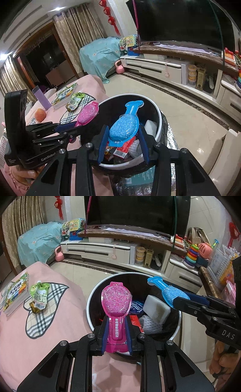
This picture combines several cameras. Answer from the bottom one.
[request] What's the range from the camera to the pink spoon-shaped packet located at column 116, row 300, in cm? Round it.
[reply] 13cm.
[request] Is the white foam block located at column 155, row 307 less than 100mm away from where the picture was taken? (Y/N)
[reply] N.
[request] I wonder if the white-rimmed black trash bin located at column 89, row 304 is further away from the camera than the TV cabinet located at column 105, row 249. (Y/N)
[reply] N.
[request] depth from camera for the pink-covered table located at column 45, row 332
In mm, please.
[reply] 161mm.
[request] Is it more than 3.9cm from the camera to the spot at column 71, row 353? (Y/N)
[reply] Y.
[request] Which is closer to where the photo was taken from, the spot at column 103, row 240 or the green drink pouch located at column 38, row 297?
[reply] The green drink pouch located at column 38, row 297.
